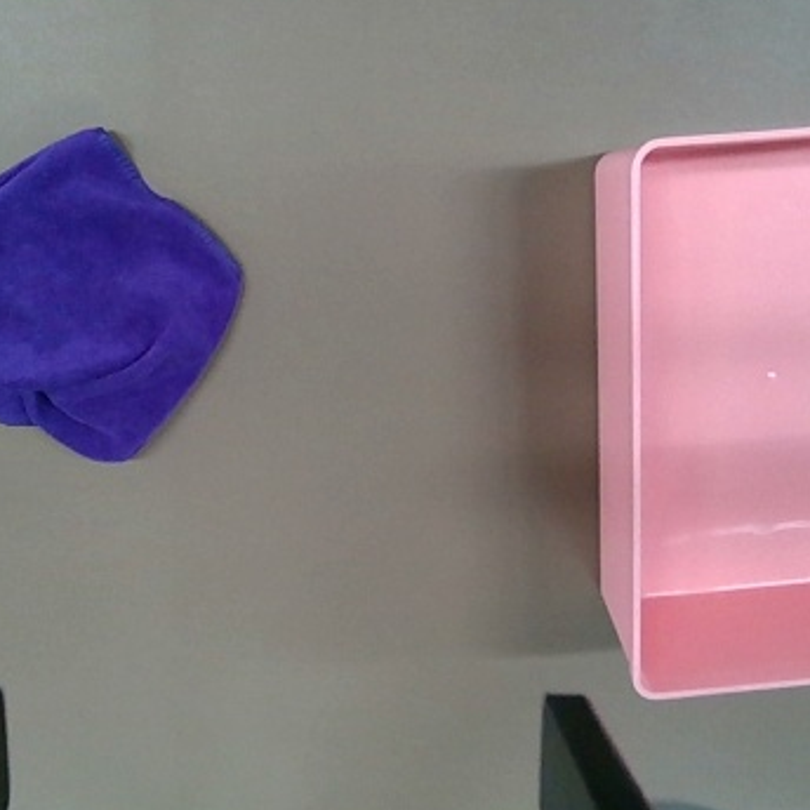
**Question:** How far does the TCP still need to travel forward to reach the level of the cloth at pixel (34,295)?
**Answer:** 40.2 cm

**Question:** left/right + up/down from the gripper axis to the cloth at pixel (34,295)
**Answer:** Left 17.5 cm, up 6.7 cm

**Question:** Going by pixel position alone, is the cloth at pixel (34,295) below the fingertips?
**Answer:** No

